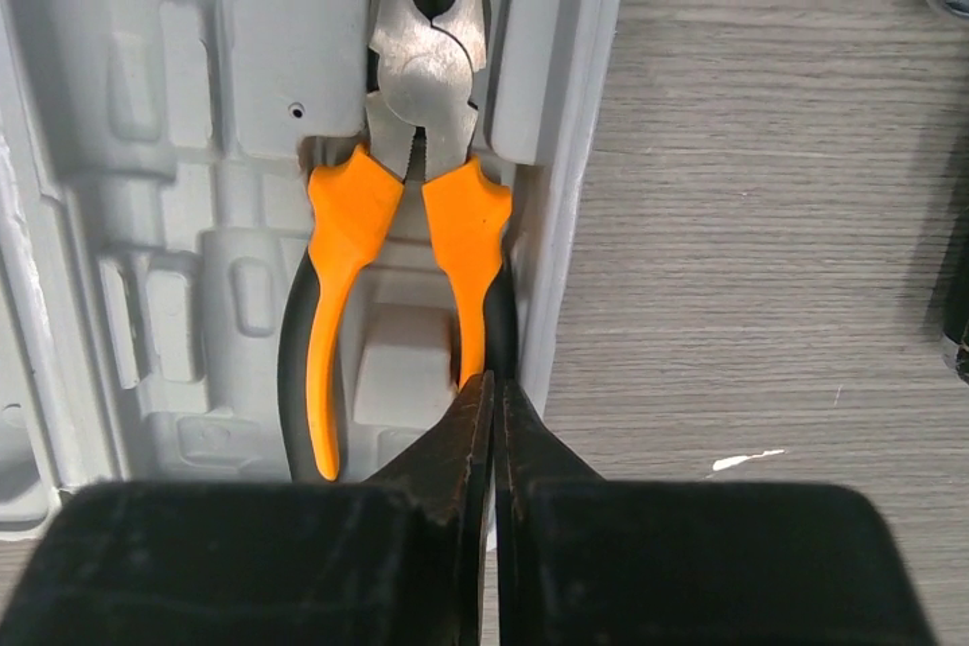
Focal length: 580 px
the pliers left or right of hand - Left.
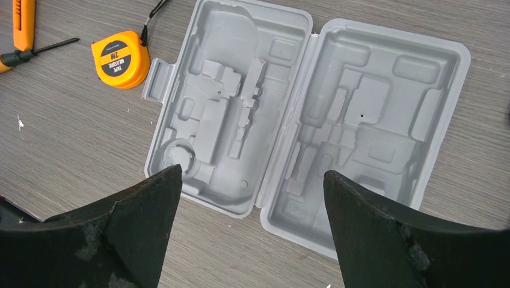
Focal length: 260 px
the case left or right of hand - Right.
